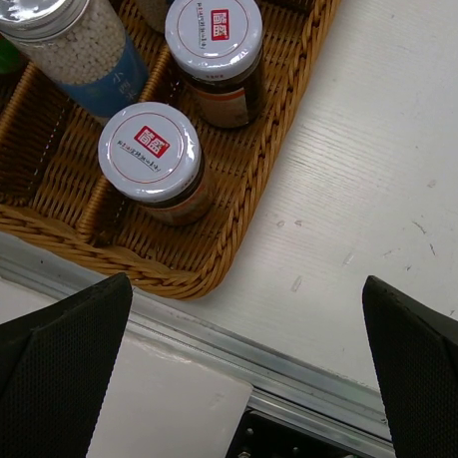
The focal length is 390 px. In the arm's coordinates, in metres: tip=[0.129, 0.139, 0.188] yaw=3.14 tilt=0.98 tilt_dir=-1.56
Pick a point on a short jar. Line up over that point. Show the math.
Short jar: pixel (149, 150)
Going straight down, the gripper lands at: (259, 281)
Error right in the picture: about -0.064 m
Error up in the picture: about 0.079 m
Picture right, in the arm's axes = (cos(yaw), sin(yaw)) = (cos(3.14), sin(3.14)) = (-1.000, 0.002)
Picture up, in the arm's axes = (-sin(yaw), cos(yaw)) = (-0.002, -1.000)
Move = error right * picture right + error up * picture up = -0.064 * (-1.000, 0.002) + 0.079 * (-0.002, -1.000) = (0.064, -0.079) m
New position = tip + move = (0.129, 0.139) + (0.064, -0.079) = (0.193, 0.060) m
Length of the move = sqrt(0.064^2 + (-0.079)^2) = 0.102 m
Lined up before moving (within 0.02 m)? 0.102 >= 0.02, so no
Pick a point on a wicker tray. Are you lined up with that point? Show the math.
Wicker tray: pixel (20, 171)
Going straight down, the gripper lands at: (259, 281)
Error right in the picture: about -0.192 m
Error up in the picture: about 0.086 m
Picture right, in the arm's axes = (cos(yaw), sin(yaw)) = (cos(3.14), sin(3.14)) = (-1.000, 0.002)
Picture up, in the arm's axes = (-sin(yaw), cos(yaw)) = (-0.002, -1.000)
Move = error right * picture right + error up * picture up = -0.192 * (-1.000, 0.002) + 0.086 * (-0.002, -1.000) = (0.192, -0.086) m
New position = tip + move = (0.129, 0.139) + (0.192, -0.086) = (0.321, 0.053) m
Length of the move = sqrt(0.192^2 + (-0.086)^2) = 0.210 m
Lined up (within 0.02 m)? 0.210 >= 0.02, so no
